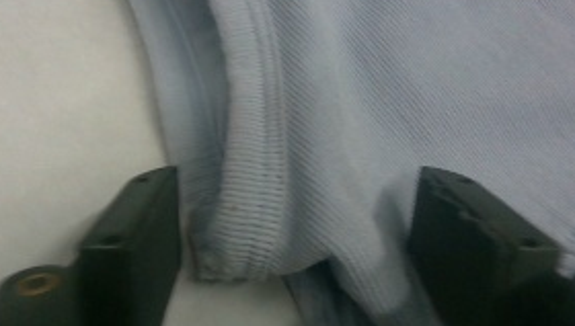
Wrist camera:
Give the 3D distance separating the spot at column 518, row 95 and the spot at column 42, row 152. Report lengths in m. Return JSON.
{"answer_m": 0.166}
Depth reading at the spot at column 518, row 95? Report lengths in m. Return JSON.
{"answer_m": 0.176}
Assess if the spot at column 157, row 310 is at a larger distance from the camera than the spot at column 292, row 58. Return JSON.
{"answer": false}
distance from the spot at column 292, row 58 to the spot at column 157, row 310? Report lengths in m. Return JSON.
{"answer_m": 0.065}
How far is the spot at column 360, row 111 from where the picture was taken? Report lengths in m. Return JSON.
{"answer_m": 0.135}
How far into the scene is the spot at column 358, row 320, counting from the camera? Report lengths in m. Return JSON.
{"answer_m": 0.094}
